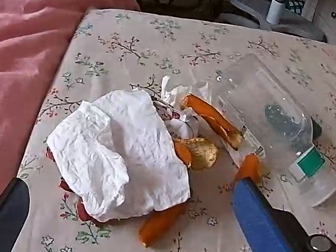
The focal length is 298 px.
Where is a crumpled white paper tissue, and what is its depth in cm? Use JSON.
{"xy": [119, 154], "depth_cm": 20.9}
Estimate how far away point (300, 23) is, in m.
1.024
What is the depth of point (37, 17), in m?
0.385
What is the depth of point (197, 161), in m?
0.232
